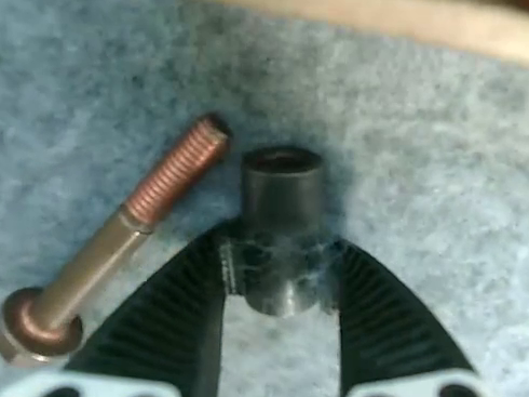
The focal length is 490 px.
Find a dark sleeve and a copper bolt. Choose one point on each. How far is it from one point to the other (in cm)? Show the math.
Dark sleeve: pixel (281, 209), depth ≈ 9.9 cm
Copper bolt: pixel (122, 234), depth ≈ 10.8 cm
Offset across the image ≈ 3.6 cm
Depth offset = 10.8 - 9.9 = 0.9 cm
Total distance = sqrt(offset across the image^2 + depth offset^2) = sqrt(3.6^2 + 0.9^2) = 3.7 cm
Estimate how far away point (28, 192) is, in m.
0.113
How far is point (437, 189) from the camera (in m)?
0.110
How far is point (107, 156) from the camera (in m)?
0.110
